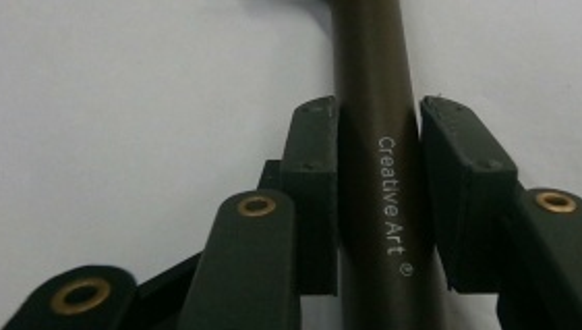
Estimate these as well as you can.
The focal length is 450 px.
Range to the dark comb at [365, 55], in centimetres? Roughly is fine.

Approx. 10 cm

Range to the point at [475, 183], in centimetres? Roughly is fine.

Approx. 7 cm

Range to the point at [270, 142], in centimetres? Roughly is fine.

Approx. 11 cm

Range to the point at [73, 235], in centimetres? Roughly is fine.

Approx. 11 cm

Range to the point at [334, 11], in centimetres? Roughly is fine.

Approx. 11 cm

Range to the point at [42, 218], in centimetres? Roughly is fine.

Approx. 11 cm

